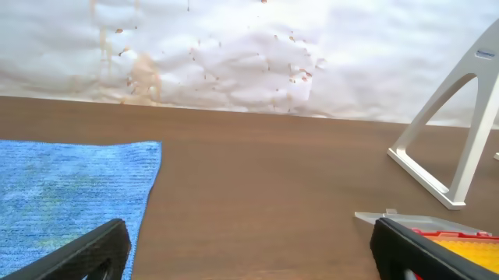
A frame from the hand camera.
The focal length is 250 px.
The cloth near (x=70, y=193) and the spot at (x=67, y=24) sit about 0.367 m from each other.
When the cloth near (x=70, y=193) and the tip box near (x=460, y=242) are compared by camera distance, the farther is the cloth.
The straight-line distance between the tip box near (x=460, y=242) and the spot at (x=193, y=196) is 0.307 m.
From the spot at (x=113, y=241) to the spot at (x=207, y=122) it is 0.465 m.
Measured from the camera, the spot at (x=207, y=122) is 0.547 m away.
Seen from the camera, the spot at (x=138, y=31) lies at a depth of 0.514 m.
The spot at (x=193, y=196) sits 0.347 m from the camera.
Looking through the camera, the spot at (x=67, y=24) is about 0.492 m away.
